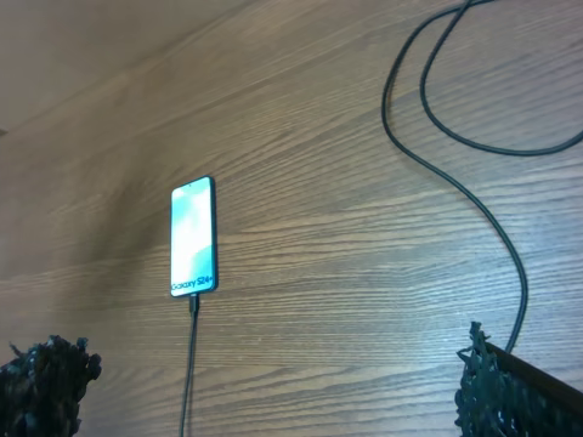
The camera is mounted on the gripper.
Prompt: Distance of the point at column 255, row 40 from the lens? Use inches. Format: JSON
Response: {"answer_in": 23.0}

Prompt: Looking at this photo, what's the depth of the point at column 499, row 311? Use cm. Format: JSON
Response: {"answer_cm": 34.1}

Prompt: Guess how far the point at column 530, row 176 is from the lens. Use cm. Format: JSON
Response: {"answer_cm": 35.9}

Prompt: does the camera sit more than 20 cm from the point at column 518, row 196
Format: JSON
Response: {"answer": true}

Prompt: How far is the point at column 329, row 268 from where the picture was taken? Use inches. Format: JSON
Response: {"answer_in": 16.8}

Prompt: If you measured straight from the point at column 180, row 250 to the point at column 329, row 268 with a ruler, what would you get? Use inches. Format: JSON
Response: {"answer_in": 8.6}

